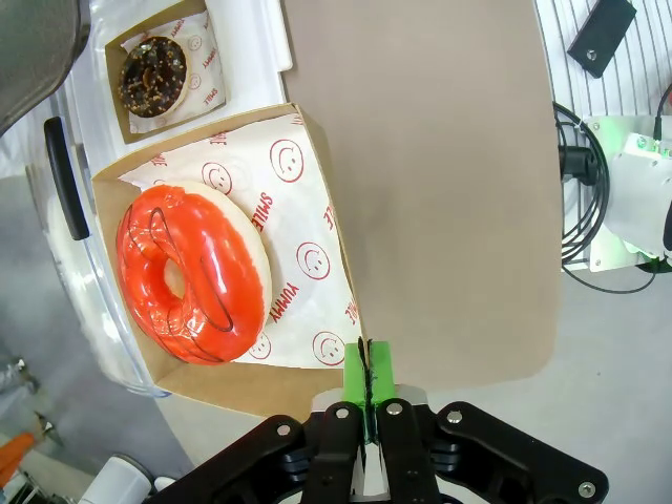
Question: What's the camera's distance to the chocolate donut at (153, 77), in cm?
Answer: 34.5

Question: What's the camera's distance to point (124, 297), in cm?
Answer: 17.6

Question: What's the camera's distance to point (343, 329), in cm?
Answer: 17.3

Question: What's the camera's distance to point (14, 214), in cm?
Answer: 170.2

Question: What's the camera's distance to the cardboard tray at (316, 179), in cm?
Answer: 15.1

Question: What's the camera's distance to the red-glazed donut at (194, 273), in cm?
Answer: 14.8

